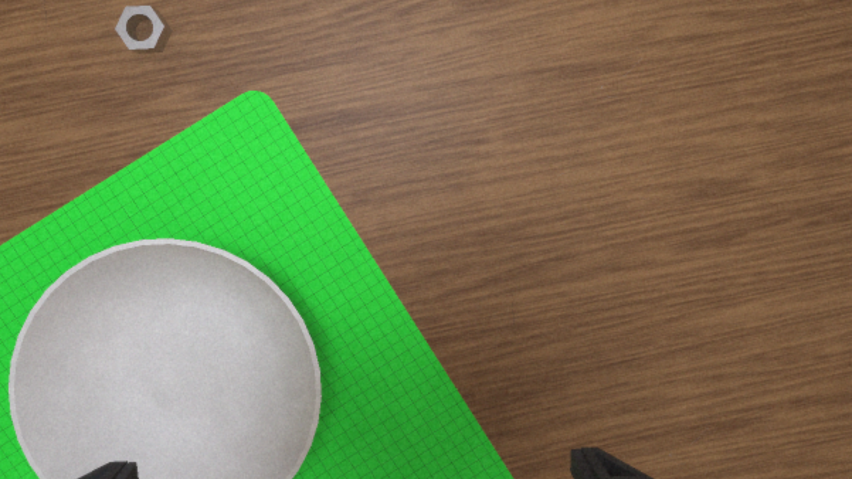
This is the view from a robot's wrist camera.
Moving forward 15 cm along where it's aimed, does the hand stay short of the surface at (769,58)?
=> Yes.
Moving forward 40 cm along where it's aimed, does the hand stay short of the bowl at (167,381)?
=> No.
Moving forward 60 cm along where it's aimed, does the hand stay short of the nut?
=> No.
